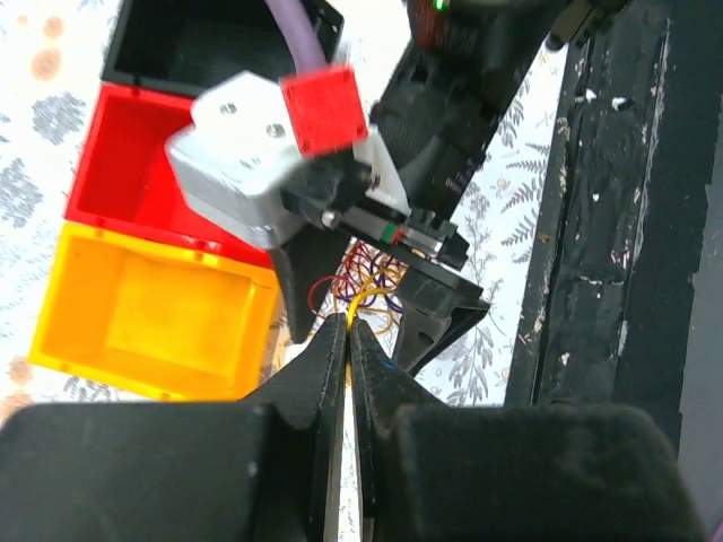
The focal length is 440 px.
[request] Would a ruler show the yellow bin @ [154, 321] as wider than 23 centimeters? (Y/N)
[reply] N.
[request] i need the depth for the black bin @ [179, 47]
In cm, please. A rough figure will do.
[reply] 44 centimeters.
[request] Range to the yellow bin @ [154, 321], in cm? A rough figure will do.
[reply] 43 centimeters.
